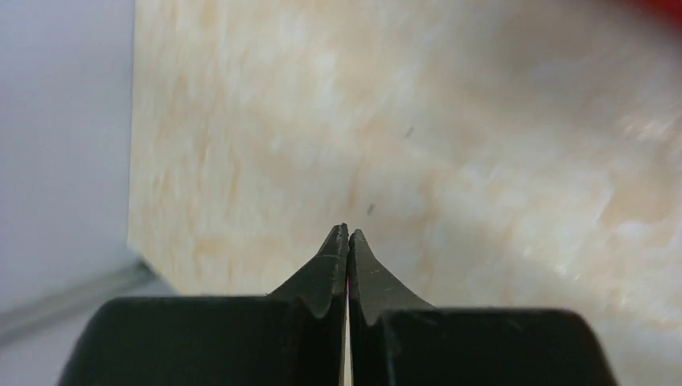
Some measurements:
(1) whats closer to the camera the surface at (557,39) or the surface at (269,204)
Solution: surface at (557,39)
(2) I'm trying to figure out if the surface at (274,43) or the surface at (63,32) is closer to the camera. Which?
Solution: surface at (274,43)
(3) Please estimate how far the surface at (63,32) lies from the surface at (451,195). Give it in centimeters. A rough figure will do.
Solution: 38
